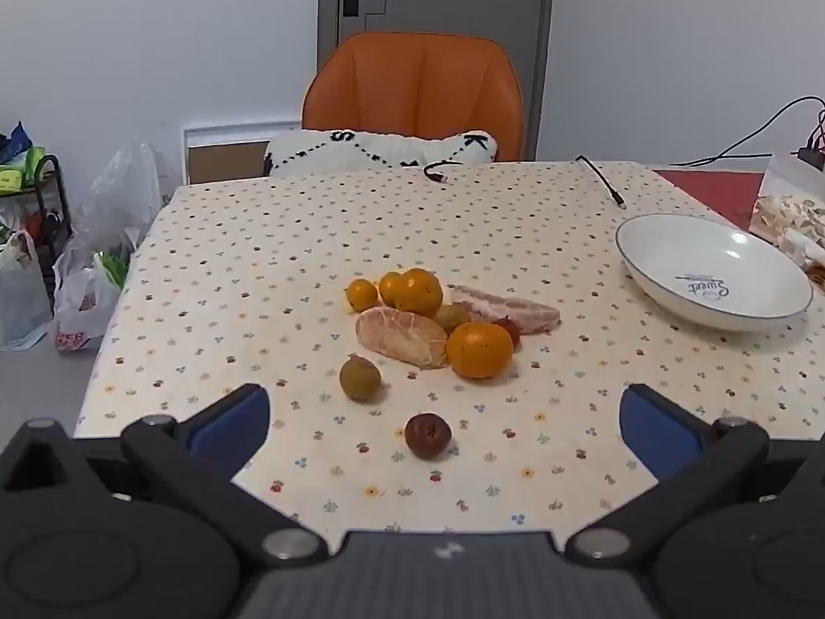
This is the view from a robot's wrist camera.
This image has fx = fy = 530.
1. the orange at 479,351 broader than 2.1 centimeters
Yes
